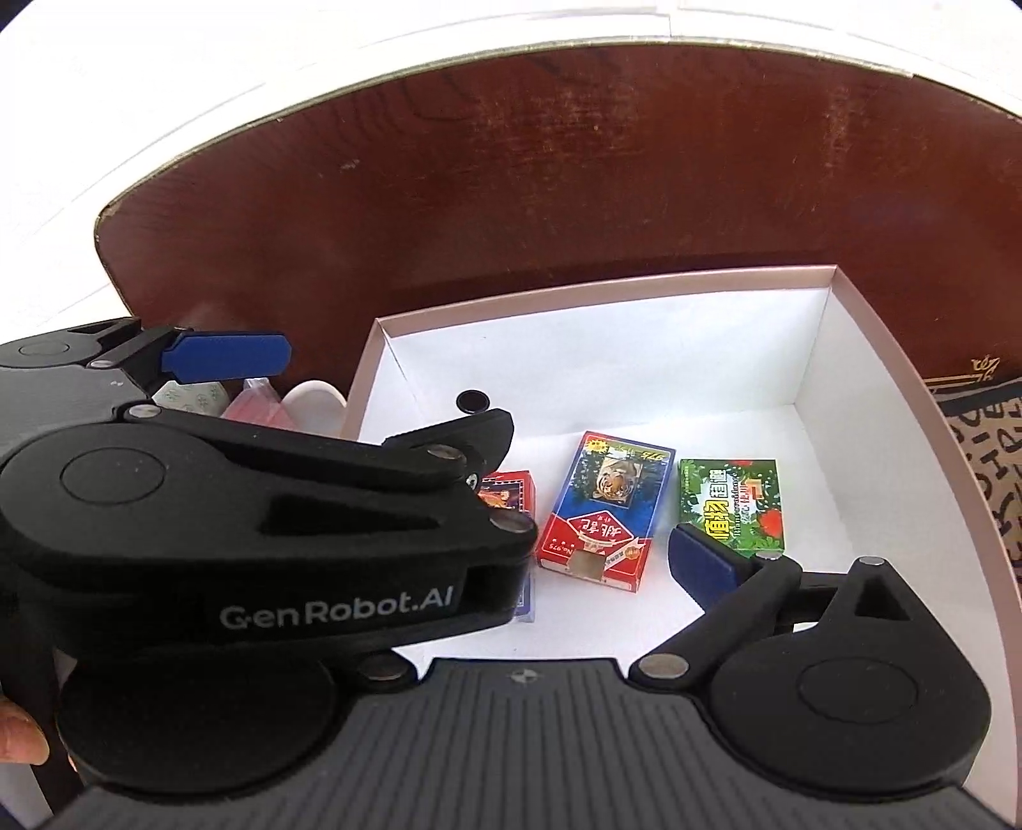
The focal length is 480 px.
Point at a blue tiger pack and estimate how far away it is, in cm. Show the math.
Position in the image: (604, 511)
Edge pixels: (558, 493), (656, 522)
Size in pixels = √((656 − 558)² + (522 − 493)²) = 102 px
Physical size ≈ 5.9 cm
Depth = focal length × physical size ÷ size in pixels = 480 × 5.9 ÷ 102 = 27.8 cm
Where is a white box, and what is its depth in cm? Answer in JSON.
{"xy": [850, 358], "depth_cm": 21.6}
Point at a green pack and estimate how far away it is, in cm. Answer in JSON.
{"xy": [732, 502], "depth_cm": 24.7}
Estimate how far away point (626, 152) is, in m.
0.193
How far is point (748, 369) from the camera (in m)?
0.275
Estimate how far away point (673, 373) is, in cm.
27.8
